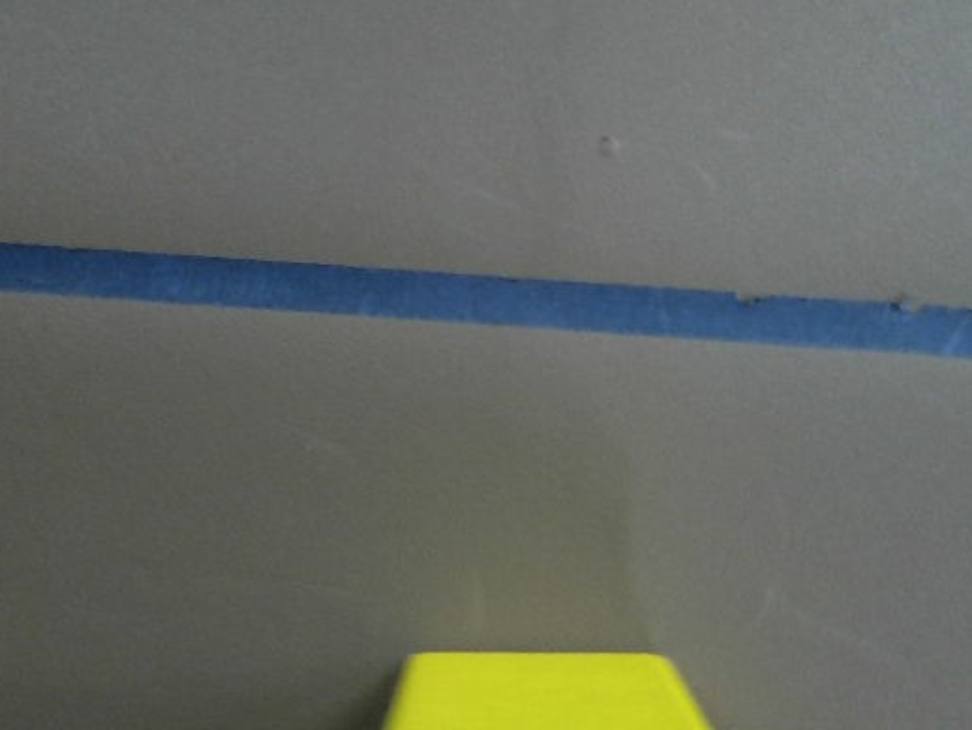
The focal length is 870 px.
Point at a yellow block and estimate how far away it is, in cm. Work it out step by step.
Location: (462, 704)
Edge pixels: (393, 706), (697, 706)
Apparent size = 697 - 393 = 304 px
Real size ≈ 5.0 cm
Distance = focal length * real size / apparent size = 870 * 5.0 / 304 = 14.3 cm
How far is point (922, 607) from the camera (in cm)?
17.0
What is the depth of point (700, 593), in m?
0.171
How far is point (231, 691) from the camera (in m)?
0.171
